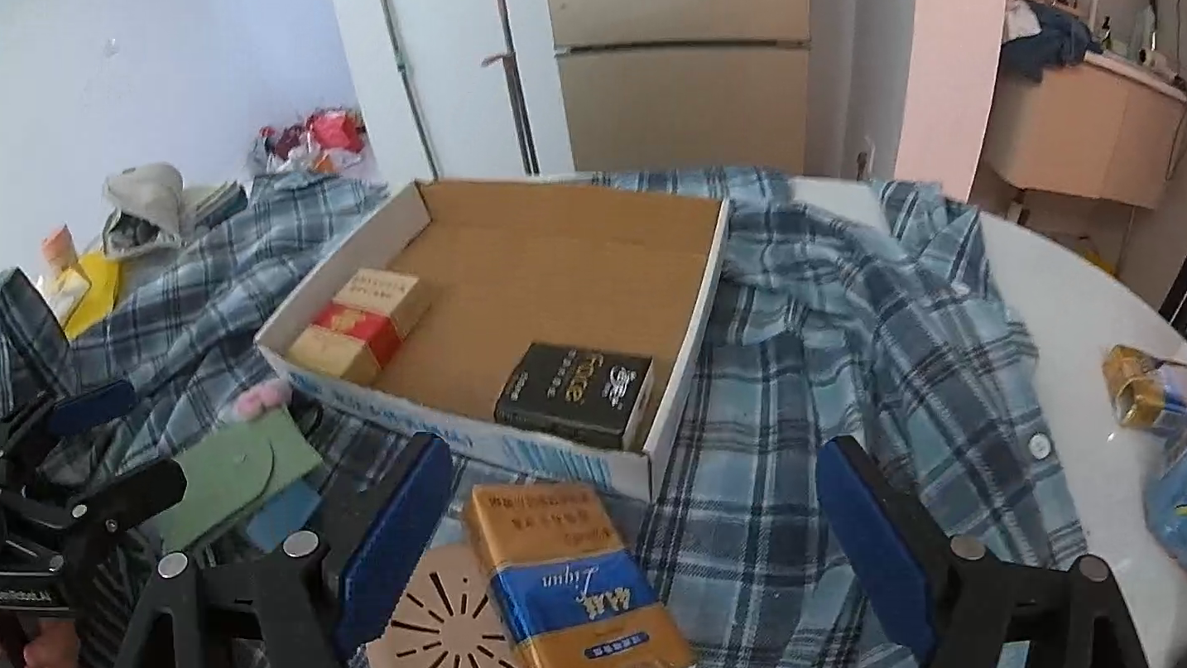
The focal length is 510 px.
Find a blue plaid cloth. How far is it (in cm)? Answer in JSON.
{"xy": [840, 328], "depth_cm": 26.2}
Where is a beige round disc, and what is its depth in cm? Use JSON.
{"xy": [445, 665], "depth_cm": 13.8}
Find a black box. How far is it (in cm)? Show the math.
Position in the image: (569, 391)
Edges: (507, 380), (646, 407)
Span in pixels = √((646 - 507)² + (407 - 380)²) = 142 px
Real span ≈ 6.7 cm
Depth = focal length × real span / span in pixels = 510 × 6.7 / 142 = 24.1 cm
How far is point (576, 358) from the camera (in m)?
0.243
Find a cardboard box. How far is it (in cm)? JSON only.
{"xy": [518, 265], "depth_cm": 33.6}
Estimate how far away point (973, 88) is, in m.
0.918
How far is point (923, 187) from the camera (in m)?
0.354
